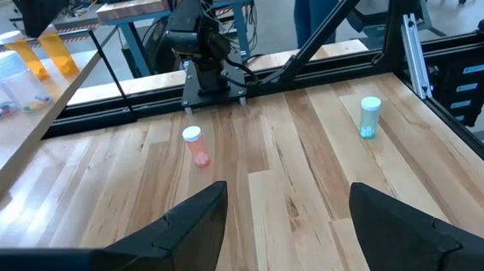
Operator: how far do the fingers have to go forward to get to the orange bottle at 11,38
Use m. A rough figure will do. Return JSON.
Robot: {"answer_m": 0.27}
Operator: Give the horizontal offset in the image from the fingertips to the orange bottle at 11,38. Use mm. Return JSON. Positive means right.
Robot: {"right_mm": -327}
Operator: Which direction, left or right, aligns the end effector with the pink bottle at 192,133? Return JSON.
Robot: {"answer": "left"}
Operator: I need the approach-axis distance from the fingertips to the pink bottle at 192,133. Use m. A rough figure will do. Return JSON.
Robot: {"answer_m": 0.27}
